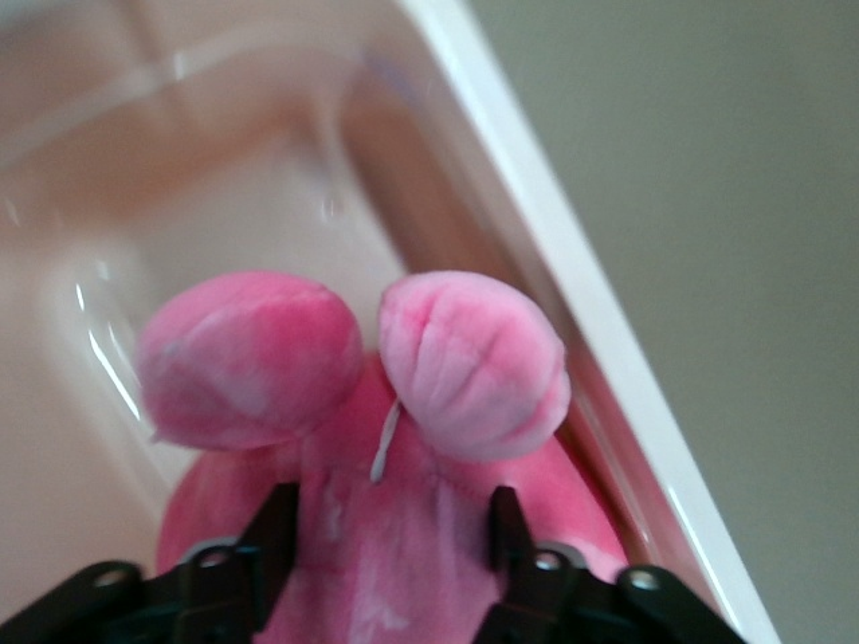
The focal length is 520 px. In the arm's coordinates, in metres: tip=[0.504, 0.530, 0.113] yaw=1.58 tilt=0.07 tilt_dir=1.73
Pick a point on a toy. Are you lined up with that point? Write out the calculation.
Toy: pixel (397, 442)
Where the gripper would land: (398, 513)
Offset right in the image: about 0.000 m
Offset up in the image: about 0.024 m
Image right, in the arm's axes = (cos(yaw), sin(yaw)) = (cos(1.58), sin(1.58)) = (-0.009, 1.000)
Image up, in the arm's axes = (-sin(yaw), cos(yaw)) = (-1.000, -0.009)
Move = offset right * image right + offset up * image up = 0.000 * (-0.009, 1.000) + 0.024 * (-1.000, -0.009) = (-0.024, 0.000) m
Goal = tip + move = (0.504, 0.530) + (-0.024, 0.000) = (0.480, 0.530) m
Distance to move = sqrt((-0.024)^2 + 0.000^2) = 0.024 m
Lined up (within 0.02 m)? 0.024 >= 0.02, so no
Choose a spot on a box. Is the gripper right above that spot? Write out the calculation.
Box: pixel (344, 144)
Where the gripper would land: (398, 513)
Offset right in the image: about -0.024 m
Offset up in the image: about 0.139 m
Image right, in the arm's axes = (cos(yaw), sin(yaw)) = (cos(1.58), sin(1.58)) = (-0.009, 1.000)
Image up, in the arm's axes = (-sin(yaw), cos(yaw)) = (-1.000, -0.009)
Move = offset right * image right + offset up * image up = -0.024 * (-0.009, 1.000) + 0.139 * (-1.000, -0.009) = (-0.139, -0.025) m
Goal = tip + move = (0.504, 0.530) + (-0.139, -0.025) = (0.365, 0.505) m
Distance to move = sqrt((-0.139)^2 + (-0.025)^2) = 0.141 m
Lined up (within 0.02 m)? 0.141 >= 0.02, so no
